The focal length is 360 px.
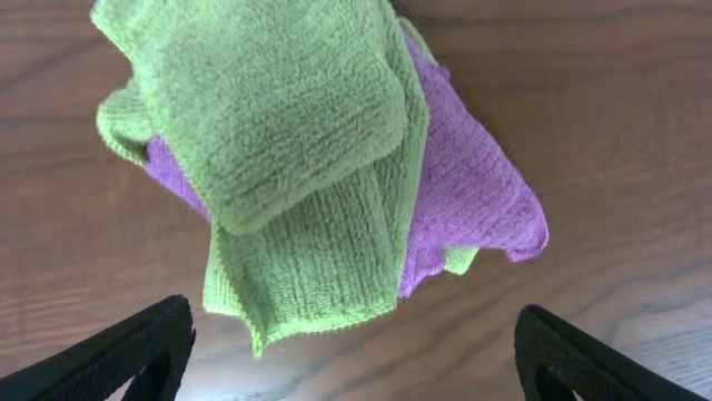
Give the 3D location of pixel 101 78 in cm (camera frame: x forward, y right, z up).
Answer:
(25.5, -17.9, 8.6)

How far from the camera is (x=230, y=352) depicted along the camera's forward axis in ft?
0.791

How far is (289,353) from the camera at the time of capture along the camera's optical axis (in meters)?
0.243

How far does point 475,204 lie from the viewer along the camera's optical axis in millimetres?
200

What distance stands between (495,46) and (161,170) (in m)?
0.246

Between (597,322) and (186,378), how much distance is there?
0.946ft

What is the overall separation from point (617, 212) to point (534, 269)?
77 millimetres

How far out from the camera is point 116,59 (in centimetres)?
25.7

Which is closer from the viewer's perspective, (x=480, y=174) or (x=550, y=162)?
(x=480, y=174)

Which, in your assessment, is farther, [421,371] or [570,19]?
[570,19]

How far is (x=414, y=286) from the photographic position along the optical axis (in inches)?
8.94

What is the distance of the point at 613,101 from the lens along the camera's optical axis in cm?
27.2

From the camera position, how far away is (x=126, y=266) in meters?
0.243

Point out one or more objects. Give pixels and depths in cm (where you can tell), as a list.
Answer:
- purple textured cloth (473,189): 19.8 cm
- yellow-green terry cloth (290,134)

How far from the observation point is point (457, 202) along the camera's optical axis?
196 millimetres

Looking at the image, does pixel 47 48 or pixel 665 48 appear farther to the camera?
pixel 665 48

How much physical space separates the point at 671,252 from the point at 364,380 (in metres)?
0.243

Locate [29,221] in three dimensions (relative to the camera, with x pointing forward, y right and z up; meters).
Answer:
(0.242, -0.219, -0.015)
